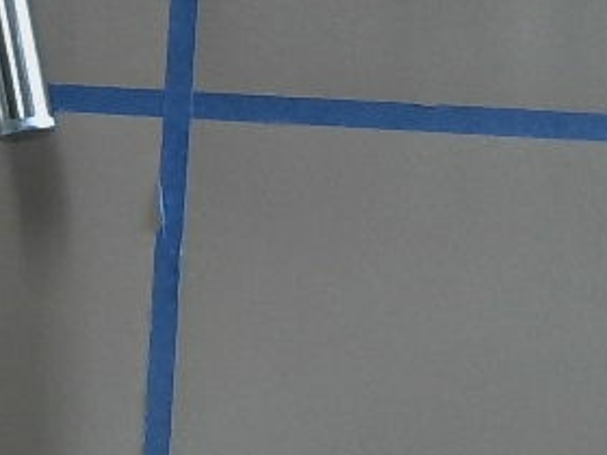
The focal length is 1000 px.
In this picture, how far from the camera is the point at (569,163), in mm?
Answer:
376 mm
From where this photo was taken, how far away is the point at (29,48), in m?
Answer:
0.301 m
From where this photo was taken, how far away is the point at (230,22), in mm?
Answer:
360 mm
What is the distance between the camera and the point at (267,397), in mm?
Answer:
369 mm
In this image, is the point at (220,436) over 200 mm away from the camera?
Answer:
Yep
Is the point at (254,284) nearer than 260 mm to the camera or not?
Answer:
Nope
